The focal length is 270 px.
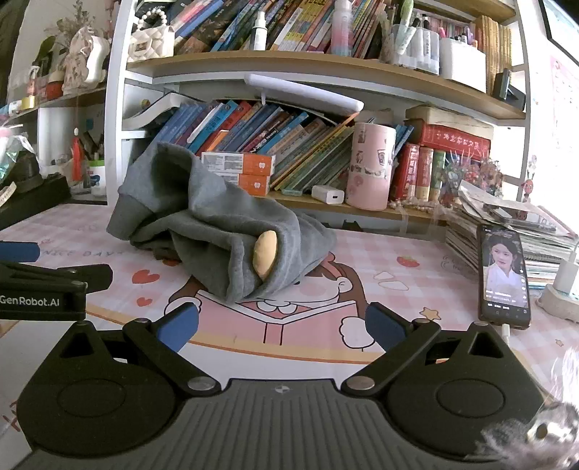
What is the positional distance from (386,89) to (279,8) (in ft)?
0.975

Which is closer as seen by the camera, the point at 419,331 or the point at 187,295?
the point at 419,331

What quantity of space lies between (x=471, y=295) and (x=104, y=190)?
2.573ft

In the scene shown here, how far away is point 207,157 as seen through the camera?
49.7 cm

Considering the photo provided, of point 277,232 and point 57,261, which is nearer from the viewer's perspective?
point 277,232

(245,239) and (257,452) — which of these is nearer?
(257,452)

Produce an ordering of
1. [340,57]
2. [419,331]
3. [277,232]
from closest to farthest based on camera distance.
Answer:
[419,331]
[277,232]
[340,57]

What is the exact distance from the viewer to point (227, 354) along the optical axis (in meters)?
0.186

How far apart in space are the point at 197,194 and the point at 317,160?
1.002ft

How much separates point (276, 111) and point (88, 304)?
46.9cm

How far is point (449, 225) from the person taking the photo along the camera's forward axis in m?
0.449

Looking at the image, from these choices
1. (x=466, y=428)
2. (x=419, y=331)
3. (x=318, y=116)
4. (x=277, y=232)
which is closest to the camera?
(x=466, y=428)

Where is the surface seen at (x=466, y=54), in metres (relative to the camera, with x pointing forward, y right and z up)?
(0.332, 0.362, 0.361)

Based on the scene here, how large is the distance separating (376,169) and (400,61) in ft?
0.701

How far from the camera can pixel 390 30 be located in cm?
36.5

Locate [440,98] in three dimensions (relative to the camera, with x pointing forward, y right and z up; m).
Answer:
(0.465, 0.359, 0.317)

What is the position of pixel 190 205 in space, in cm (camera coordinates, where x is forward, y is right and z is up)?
(30.3, -10.5, 4.0)

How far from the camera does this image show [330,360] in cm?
18.8

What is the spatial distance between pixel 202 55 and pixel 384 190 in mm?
433

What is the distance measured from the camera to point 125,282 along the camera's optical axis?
257 millimetres

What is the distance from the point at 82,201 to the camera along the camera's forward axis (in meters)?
0.574

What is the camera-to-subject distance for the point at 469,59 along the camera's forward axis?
1.102ft

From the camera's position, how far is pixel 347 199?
0.501 m
